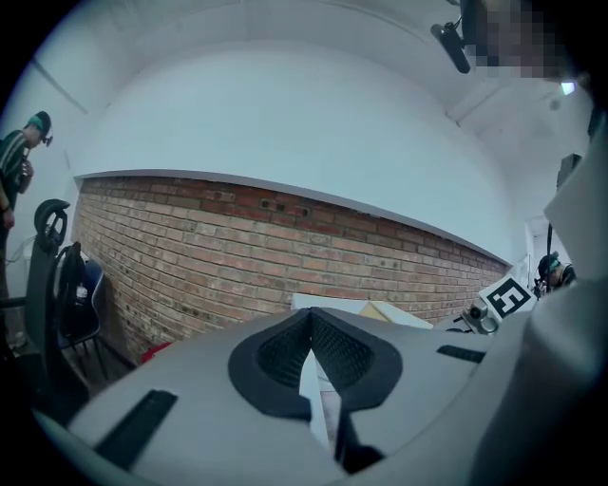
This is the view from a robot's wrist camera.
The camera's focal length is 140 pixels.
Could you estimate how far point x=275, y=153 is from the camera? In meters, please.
About 0.541 m.
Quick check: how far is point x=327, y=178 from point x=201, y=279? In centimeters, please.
About 73.5 cm.
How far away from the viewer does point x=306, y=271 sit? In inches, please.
About 25.8 in.
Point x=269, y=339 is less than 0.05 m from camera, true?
No.
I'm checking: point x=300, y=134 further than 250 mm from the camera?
Yes.
